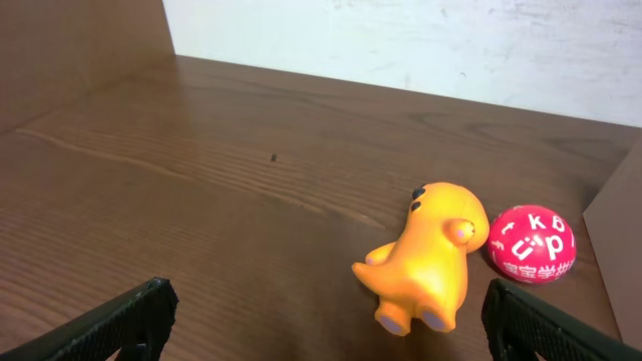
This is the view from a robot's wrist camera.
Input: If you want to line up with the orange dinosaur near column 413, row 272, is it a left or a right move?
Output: right
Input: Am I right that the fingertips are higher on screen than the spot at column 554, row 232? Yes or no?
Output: no
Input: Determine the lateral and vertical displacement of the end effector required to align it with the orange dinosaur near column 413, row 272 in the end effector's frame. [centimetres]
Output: right by 5.8 centimetres, down by 7.3 centimetres
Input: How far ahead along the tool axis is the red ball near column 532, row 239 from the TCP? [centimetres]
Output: around 13.1 centimetres
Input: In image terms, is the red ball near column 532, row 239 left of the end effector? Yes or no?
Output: no
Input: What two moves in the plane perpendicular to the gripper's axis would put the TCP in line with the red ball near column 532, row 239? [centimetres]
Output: right by 15.8 centimetres, down by 7.5 centimetres
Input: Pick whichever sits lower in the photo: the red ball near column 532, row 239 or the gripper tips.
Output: the gripper tips
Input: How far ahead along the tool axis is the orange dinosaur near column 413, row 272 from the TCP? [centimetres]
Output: around 9.2 centimetres
